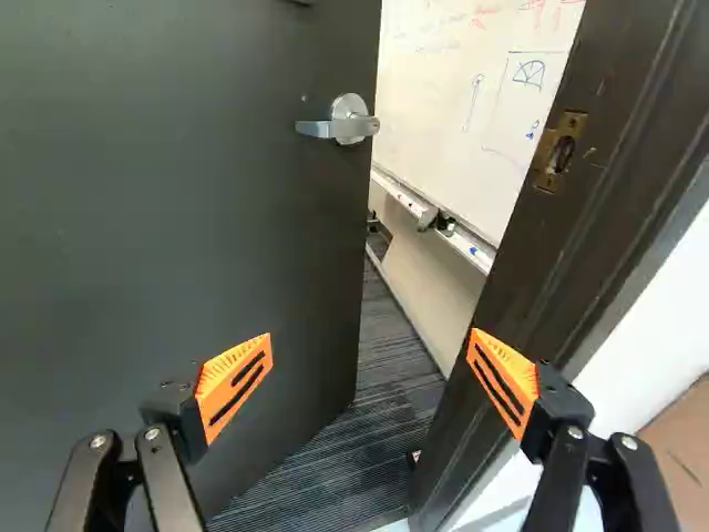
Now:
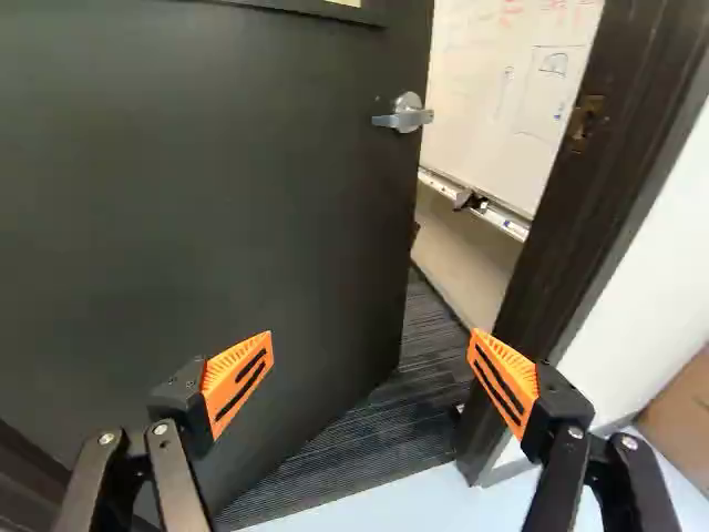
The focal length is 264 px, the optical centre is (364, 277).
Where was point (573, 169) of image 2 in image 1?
[549, 215]
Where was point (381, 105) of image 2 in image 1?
[314, 108]
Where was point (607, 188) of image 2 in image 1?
[598, 253]
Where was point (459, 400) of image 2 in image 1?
[416, 443]
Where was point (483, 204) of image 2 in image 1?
[450, 225]
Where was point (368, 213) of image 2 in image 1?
[301, 238]
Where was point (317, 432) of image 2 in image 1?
[250, 485]
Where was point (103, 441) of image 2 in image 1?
on the gripper
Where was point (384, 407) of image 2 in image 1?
[333, 450]
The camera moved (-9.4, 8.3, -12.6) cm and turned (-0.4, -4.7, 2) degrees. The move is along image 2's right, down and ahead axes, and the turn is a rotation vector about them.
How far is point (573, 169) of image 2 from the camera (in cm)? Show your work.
In image 1: (549, 215)
Lens distortion: small
With the camera's turn undone = (549, 215) rotated by (0.4, 4.7, -2) degrees = (581, 202)
Parallax in y = 202 − 169 = 33 px
Pixels from centre = 202 − 277 = -75 px
Depth = (focal length × move down − pixels from centre × move ahead) / parallax = (264 × 8.3 − (-75) × (-12.6)) / 33 = (2191.2 − 945) / 33 = 1246.2 / 33 = 37.8 cm
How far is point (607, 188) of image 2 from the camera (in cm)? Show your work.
In image 1: (598, 253)
Lens distortion: small
With the camera's turn undone = (598, 253) rotated by (0.4, 4.7, -2) degrees = (639, 240)
Parallax in y = 240 − 188 = 52 px
Pixels from centre = 240 − 277 = -37 px
Depth = (focal length × move down − pixels from centre × move ahead) / parallax = (264 × 8.3 − (-37) × (-12.6)) / 52 = (2191.2 − 466.2) / 52 = 1725 / 52 = 33.2 cm
